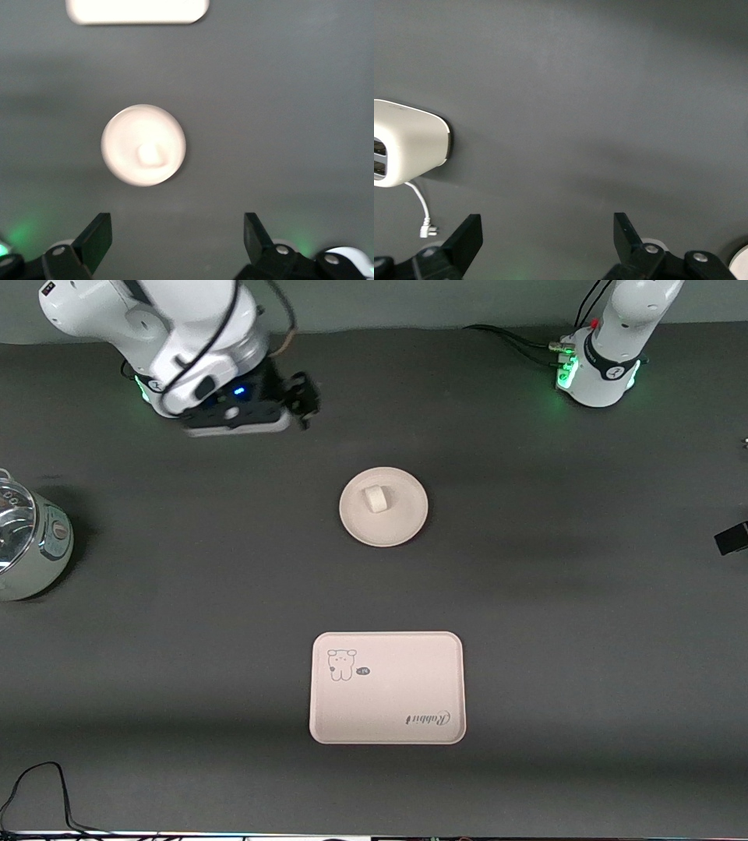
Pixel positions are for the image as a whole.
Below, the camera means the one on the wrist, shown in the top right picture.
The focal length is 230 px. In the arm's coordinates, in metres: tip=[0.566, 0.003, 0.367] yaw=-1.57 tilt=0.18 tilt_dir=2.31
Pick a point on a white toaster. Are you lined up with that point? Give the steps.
White toaster: pixel (406, 143)
Spot straight below the gripper: (580, 136)
Offset right in the picture ≈ -0.318 m
Offset up in the picture ≈ 0.010 m, after correcting for the viewing angle (in raw pixels, the point is below the landing spot)
Picture right, in the arm's axes = (cos(yaw), sin(yaw)) = (cos(-1.57), sin(-1.57)) = (0.001, -1.000)
Picture up, in the arm's axes = (-sin(yaw), cos(yaw)) = (1.000, 0.001)
Move = offset right · picture right + offset up · picture up = -0.318 · (0.001, -1.000) + 0.010 · (1.000, 0.001) = (0.010, 0.318) m
New position = tip + move = (0.566, 0.003) + (0.010, 0.318) = (0.576, 0.321) m
Distance to move = √(0.010² + 0.318²) = 0.318 m
Lined up (within 0.02 m)? 0.318 ≥ 0.02, so no
